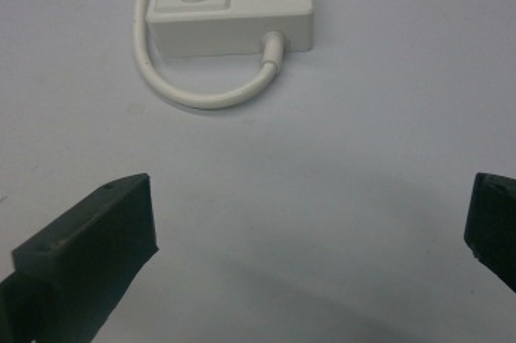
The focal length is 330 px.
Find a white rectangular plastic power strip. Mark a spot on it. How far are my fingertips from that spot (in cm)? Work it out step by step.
Where the fingertips would meet: at (304, 182), depth ≈ 11.2 cm
White rectangular plastic power strip: at (209, 20), depth ≈ 16.3 cm
Ahead = object depth - fingertip depth = 16.3 - 11.2 = 5.1 cm
Right of the fingertips ≈ -4.4 cm
Down from the fingertips ≈ -7.9 cm
Distance = √(ahead² + right² + down²) = √(5.1² + (-4.4)² + (-7.9)²) = 10.4 cm
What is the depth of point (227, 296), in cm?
12.0
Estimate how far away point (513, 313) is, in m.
0.12
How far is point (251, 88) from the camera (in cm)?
15.8
